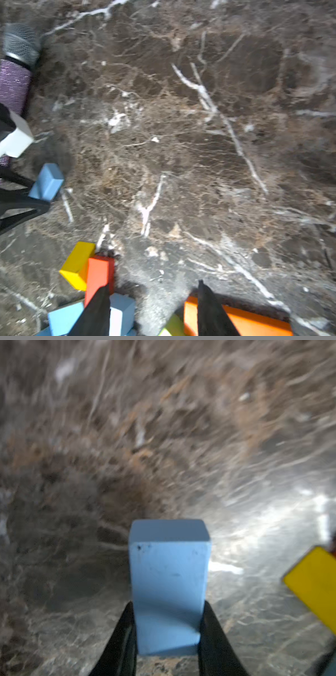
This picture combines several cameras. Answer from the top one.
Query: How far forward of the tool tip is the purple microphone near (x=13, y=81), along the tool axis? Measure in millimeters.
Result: 280 mm or so.
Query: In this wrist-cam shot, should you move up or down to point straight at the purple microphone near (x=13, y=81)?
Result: Needs to go up.
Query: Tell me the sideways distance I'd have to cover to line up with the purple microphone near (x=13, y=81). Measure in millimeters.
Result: Looks like 212 mm left.
